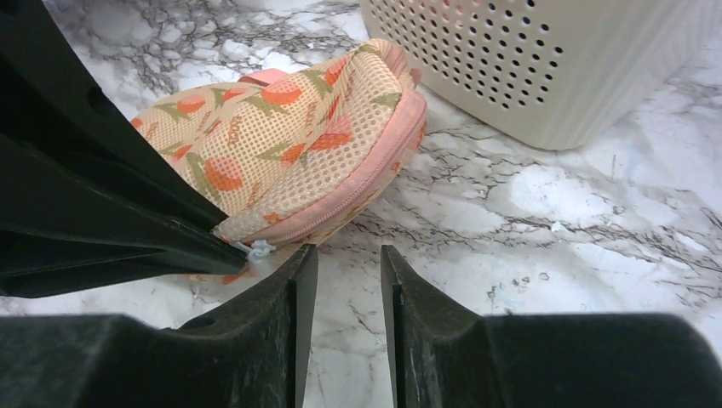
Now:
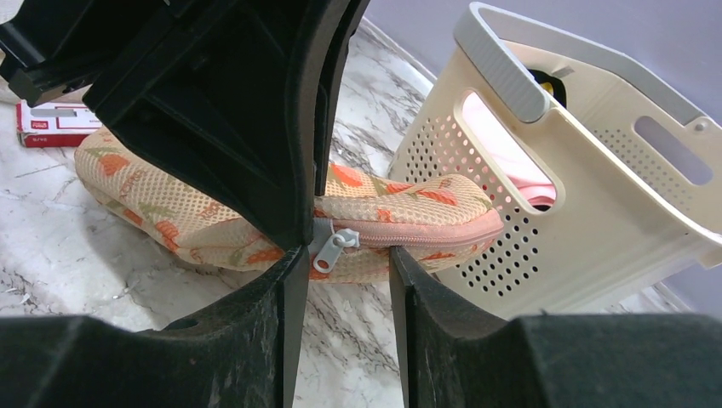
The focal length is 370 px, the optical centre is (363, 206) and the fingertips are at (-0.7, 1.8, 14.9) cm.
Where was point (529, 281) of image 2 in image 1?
[560, 69]
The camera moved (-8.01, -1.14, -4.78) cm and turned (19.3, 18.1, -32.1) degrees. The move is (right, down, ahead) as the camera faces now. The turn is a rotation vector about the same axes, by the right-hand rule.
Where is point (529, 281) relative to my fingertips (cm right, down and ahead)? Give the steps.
Match in image 1: (560, 69)
Lens distortion: small
With the camera's turn undone = (560, 69) rotated by (-19.3, -18.1, 32.1) degrees = (433, 280)
Parallax in x = 433 − 529 = -96 px
Pixels from centre = 433 − 363 = 70 px
Depth = (focal length × move right − pixels from centre × move ahead) ÷ parallax = (370 × (-8.01) − 70 × (-4.78)) ÷ (-96) = (-2963.7 − (-334.6)) ÷ (-96) = -2629.1 ÷ (-96) = 27.4 cm
Right of the camera = (x − centre x) × depth ÷ focal length = (529 − 363) × 27.4 ÷ 370 = 12.3 cm
Down from the camera = (y − centre y) × depth ÷ focal length = (281 − 206) × 27.4 ÷ 370 = 5.6 cm
Offset = (right, down, depth) − fingertips = (12.3, 5.6, 27.4) − (-0.7, 1.8, 14.9) = (13.0, 3.8, 12.5) cm
Between the fingers? no
